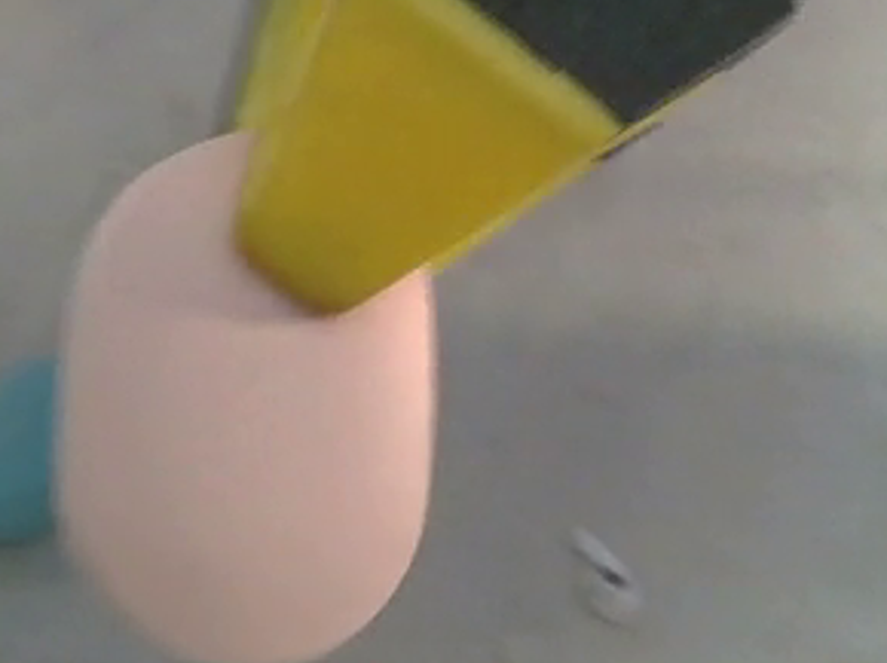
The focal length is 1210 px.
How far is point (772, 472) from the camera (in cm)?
38.4
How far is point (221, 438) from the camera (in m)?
0.13
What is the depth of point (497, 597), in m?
0.35
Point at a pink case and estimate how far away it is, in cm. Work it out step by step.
Location: (240, 465)
Edges: (58, 394), (434, 413)
Apparent size = sqrt((434 - 58)^2 + (413 - 394)^2) = 376 px
Actual size: about 4.2 cm
Depth = focal length * actual size / apparent size = 1210 * 4.2 / 376 = 13.5 cm
